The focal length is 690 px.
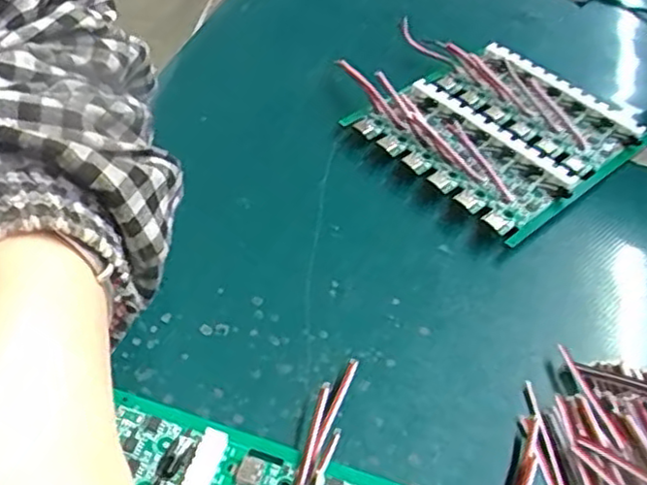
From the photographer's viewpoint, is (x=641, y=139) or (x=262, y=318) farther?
(x=641, y=139)

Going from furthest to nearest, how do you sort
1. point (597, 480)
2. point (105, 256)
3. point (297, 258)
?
1. point (297, 258)
2. point (597, 480)
3. point (105, 256)

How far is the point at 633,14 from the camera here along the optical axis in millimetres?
451

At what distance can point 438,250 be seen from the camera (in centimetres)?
30.0

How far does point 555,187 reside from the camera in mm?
317

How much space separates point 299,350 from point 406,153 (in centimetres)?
11.9

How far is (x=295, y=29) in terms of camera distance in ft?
1.39

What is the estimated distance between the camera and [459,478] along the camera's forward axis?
23.2 centimetres

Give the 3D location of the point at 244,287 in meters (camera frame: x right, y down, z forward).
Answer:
(-0.032, 0.018, 0.276)

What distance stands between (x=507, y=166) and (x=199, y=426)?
0.611 feet

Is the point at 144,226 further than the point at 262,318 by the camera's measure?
No

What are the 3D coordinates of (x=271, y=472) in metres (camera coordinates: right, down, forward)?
(-0.017, 0.074, 0.222)

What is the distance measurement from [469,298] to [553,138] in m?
0.11

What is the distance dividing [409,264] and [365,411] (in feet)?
0.24

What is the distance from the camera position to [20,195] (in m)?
0.19

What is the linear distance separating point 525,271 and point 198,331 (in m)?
0.14

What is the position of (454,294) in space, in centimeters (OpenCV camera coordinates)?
(5.3, 2.1, 28.5)

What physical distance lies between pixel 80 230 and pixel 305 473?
10.3cm

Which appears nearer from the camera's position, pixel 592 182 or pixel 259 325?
pixel 259 325

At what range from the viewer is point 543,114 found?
355mm

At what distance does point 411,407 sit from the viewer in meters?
0.25

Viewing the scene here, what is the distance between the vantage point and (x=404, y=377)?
0.26m

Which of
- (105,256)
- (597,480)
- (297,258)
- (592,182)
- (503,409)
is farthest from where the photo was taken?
(592,182)
